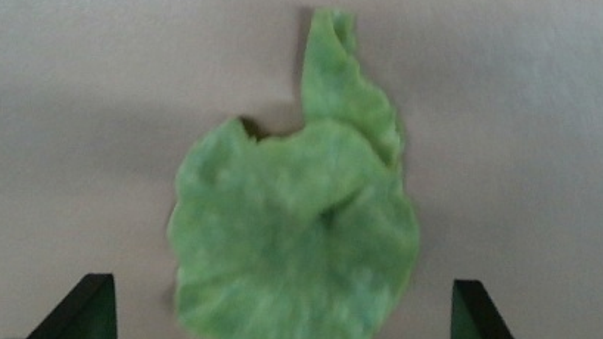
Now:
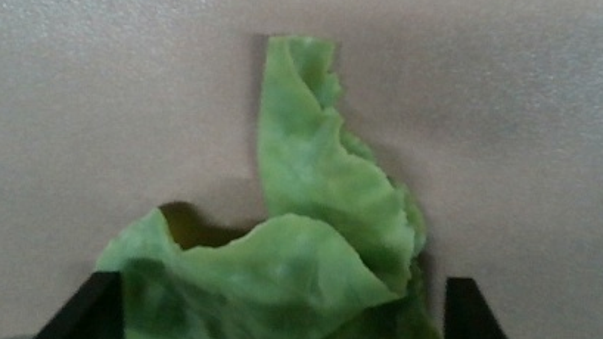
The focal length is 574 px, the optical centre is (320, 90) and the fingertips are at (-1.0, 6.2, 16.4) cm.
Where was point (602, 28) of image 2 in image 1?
[521, 13]
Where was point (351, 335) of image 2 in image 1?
[359, 197]
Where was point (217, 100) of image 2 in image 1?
[274, 48]
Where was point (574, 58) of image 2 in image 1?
[503, 32]
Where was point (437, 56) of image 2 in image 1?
[419, 27]
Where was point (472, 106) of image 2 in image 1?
[438, 61]
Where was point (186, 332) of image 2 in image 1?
[247, 200]
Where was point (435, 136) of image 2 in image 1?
[414, 78]
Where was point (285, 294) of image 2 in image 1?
[319, 170]
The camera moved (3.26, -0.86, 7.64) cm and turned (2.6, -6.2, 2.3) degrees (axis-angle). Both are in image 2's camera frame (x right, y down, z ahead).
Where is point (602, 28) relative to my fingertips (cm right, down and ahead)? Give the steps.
In image 1: (521, 13)
Lens distortion: small
Corrected for the turn = (521, 13) rotated by (-2.6, 6.2, -2.3) degrees = (589, 27)
Parallax in x = 589 - 602 = -13 px
Pixels from centre = 589 - 320 = 269 px
Depth = (focal length × move right - pixels from centre × move ahead) / parallax = (574 × 3.26 - 269 × 7.64) / (-13) = (1871.24 - 2055.16) / (-13) = -183.92 / (-13) = 14.1 cm
Right of the camera = (x - centre x) × depth / focal length = (602 - 320) × 14.1 / 574 = 6.9 cm
Down from the camera = (y - centre y) × depth / focal length = (28 - 90) × 14.1 / 574 = -1.5 cm
From the fingertips = (right, down, depth) - fingertips = (6.9, -1.5, 14.1) - (-1.0, 6.2, 16.4) = (7.9, -7.7, -2.3) cm
Would the fingertips close on that exact spot? no
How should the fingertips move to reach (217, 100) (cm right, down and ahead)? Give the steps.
In image 1: (274, 48)
Lens distortion: small
Corrected for the turn = (274, 48) rotated by (-2.6, 6.2, -2.3) degrees = (335, 75)
Parallax in x = 335 - 217 = 118 px
Pixels from centre = 335 - 320 = 15 px
Depth = (focal length × move right - pixels from centre × move ahead) / parallax = (574 × 3.26 - 15 × 7.64) / 118 = (1871.24 - 114.6) / 118 = 1756.64 / 118 = 14.9 cm
Right of the camera = (x - centre x) × depth / focal length = (217 - 320) × 14.9 / 574 = -2.7 cm
Down from the camera = (y - centre y) × depth / focal length = (100 - 90) × 14.9 / 574 = 0.3 cm
From the fingertips = (right, down, depth) - fingertips = (-2.7, 0.3, 14.9) - (-1.0, 6.2, 16.4) = (-1.7, -5.9, -1.5) cm
Would the fingertips close on that exact spot? no
